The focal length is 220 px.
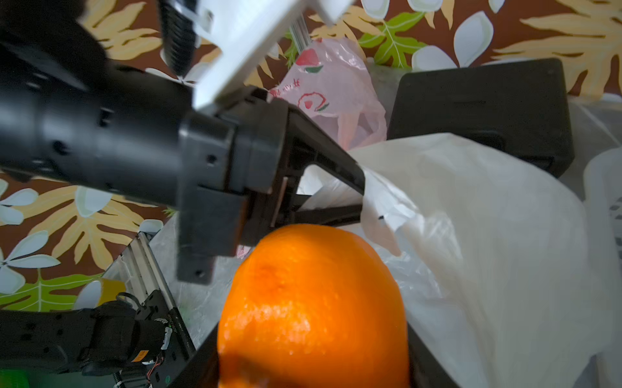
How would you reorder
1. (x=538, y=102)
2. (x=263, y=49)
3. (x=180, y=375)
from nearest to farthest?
(x=180, y=375) < (x=263, y=49) < (x=538, y=102)

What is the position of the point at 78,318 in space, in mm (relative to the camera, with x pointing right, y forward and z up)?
(-329, 310, -167)

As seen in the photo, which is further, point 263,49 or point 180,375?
point 263,49

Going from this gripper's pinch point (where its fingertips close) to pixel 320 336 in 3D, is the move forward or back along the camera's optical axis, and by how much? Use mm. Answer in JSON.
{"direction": "back", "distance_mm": 35}

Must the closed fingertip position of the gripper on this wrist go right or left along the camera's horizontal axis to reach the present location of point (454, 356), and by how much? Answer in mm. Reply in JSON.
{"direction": "right", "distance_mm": 44}

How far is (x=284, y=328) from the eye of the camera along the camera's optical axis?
0.062m

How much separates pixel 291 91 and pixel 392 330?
424mm

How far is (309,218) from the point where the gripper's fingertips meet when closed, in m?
0.050

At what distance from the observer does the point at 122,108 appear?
0.274ft

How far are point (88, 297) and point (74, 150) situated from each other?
2.065ft

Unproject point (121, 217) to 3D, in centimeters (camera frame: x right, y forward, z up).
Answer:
(-48.9, 56.7, -5.9)

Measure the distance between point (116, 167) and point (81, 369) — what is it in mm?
406

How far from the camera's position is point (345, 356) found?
5.9 centimetres

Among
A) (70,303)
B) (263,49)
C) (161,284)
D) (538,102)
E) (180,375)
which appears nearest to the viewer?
(180,375)

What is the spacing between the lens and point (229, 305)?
0.071 metres

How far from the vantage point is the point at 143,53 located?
18.29 inches

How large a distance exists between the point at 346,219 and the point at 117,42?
58.0 centimetres

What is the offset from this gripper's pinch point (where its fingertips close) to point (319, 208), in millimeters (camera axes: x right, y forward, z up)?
(6, 38, 42)

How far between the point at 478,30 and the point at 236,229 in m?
0.551

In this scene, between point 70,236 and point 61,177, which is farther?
point 70,236

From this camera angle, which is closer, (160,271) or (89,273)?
(160,271)

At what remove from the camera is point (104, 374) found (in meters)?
0.336

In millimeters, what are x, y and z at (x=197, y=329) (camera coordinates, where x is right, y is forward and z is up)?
(-41, 80, -46)

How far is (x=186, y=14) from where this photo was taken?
0.082m

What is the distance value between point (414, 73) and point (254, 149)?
1.525 feet

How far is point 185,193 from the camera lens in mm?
69

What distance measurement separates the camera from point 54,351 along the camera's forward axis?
0.280 meters
